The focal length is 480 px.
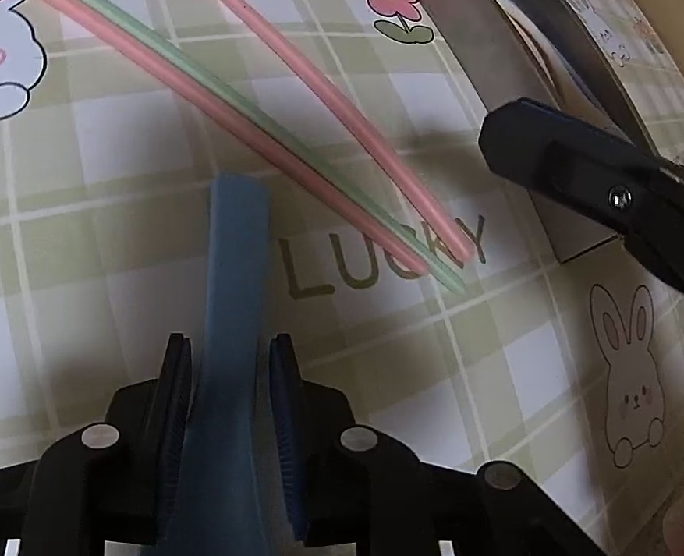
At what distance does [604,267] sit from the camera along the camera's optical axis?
23.0 centimetres

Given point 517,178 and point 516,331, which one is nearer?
point 517,178

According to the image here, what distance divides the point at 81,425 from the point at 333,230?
10.0 centimetres

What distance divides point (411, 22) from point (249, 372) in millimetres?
193

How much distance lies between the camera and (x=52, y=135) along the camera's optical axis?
126 mm

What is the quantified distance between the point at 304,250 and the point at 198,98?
64mm

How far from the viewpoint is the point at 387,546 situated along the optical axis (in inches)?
2.45

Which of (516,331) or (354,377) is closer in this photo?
(354,377)

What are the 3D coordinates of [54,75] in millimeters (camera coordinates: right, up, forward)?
(-95, 69, 130)

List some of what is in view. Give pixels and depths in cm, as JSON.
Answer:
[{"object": "green chopstick", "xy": [231, 96], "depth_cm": 15.8}, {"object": "pink chopstick", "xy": [156, 69], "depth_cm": 14.6}, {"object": "blue spoon", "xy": [223, 447], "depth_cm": 10.4}]

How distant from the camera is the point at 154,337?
0.126 metres

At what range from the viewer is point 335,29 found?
0.192 meters

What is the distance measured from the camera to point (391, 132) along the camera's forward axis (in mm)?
186

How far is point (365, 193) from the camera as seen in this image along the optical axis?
0.560 ft

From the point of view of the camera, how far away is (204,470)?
10.1cm

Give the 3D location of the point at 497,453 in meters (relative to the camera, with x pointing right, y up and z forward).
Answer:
(0.061, -0.066, 0.168)

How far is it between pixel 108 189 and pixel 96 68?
0.049m

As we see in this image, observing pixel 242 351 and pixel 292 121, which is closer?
pixel 242 351
